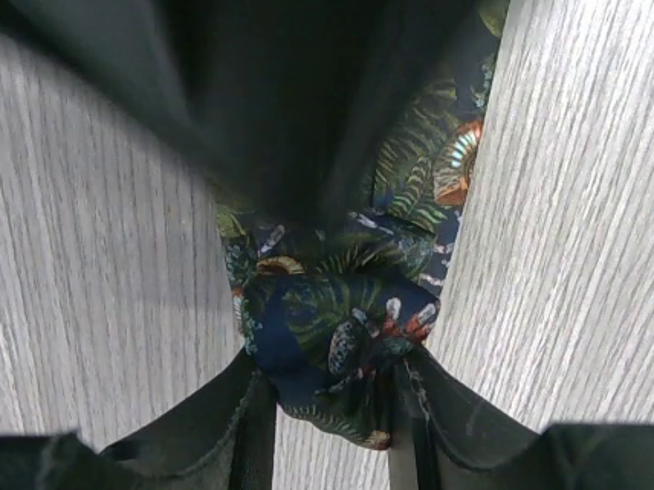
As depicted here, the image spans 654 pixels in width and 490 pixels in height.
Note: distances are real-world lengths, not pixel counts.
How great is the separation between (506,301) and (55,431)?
0.469ft

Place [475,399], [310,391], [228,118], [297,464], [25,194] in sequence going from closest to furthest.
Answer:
[228,118] < [475,399] < [310,391] < [25,194] < [297,464]

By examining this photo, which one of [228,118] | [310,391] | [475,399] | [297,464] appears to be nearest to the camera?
[228,118]

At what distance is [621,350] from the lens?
15.7 centimetres

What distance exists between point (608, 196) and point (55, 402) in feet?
0.532

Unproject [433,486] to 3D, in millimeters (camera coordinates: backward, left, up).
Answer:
(-64, -12, -26)

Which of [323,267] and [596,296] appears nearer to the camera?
[323,267]

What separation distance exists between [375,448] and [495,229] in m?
0.058

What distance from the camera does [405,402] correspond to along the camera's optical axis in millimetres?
93

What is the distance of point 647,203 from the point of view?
0.137m

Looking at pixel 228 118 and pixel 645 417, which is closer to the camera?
pixel 228 118

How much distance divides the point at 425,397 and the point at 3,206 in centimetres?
11.4

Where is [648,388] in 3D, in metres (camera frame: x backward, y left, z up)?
(-0.162, -0.090, -0.040)

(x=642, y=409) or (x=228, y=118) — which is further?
(x=642, y=409)

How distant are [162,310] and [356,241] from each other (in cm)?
6.5

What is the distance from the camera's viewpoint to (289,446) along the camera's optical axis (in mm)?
180

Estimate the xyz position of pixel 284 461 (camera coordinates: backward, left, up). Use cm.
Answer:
(-18.3, 1.3, -6.7)

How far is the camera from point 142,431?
8.3cm

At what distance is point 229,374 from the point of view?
107 millimetres

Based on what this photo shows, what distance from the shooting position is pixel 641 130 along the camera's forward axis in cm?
13.0

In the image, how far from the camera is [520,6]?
0.395 feet

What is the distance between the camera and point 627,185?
0.136 metres

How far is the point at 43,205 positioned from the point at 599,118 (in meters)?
0.131
